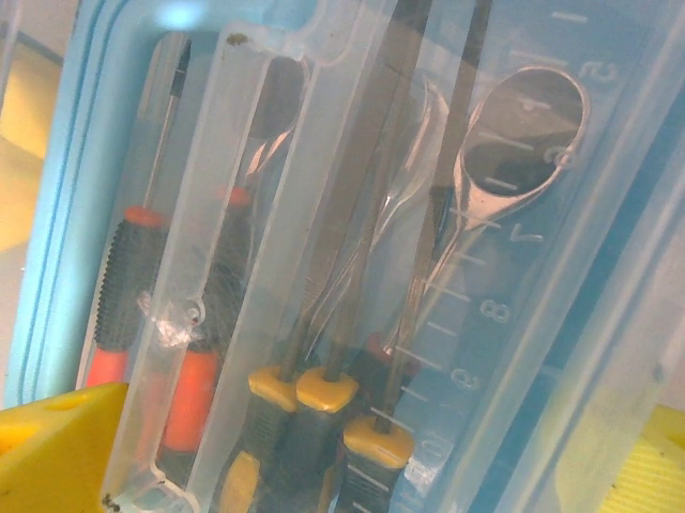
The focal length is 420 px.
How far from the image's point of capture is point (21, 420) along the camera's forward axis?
0.240 feet

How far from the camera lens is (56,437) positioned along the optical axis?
6.8cm

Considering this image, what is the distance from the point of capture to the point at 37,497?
0.063 meters

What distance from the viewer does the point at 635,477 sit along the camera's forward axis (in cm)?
6.7

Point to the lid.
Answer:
[429,215]

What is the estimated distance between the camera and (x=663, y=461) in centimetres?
6.3

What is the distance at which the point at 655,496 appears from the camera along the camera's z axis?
0.064 metres
